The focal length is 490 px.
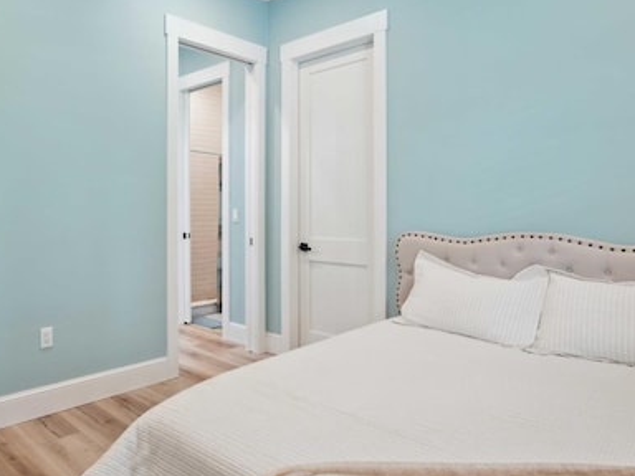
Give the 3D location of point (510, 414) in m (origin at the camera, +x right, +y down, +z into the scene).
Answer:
(0.57, 0.53, 1.63)

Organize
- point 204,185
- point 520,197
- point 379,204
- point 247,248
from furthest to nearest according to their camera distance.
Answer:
point 204,185
point 247,248
point 379,204
point 520,197

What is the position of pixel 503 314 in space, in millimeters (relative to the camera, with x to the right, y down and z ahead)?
(844, 350, 2460)

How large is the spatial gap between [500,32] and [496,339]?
1656 millimetres

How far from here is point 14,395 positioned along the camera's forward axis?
244 centimetres

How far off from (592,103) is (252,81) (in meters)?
2.30

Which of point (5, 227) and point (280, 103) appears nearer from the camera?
point (5, 227)

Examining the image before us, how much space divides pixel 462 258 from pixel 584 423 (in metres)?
1.38

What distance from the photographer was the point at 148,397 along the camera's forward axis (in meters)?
2.93

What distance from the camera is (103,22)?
2731mm

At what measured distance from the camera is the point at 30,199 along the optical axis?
245 cm

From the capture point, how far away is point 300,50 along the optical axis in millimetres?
3632

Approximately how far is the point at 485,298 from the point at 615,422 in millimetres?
944

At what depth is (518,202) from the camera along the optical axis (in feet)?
9.22

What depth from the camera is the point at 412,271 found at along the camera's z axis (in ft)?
10.2

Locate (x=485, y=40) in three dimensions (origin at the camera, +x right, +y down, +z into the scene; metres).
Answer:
(0.92, -1.12, 2.86)

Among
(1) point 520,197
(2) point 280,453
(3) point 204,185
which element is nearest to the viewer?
(2) point 280,453

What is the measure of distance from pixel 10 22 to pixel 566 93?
9.48ft

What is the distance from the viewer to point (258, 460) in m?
1.25

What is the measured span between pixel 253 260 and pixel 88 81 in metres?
1.83

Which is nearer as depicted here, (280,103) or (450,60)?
(450,60)

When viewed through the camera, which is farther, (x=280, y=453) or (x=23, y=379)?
(x=23, y=379)

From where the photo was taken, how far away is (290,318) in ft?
12.6
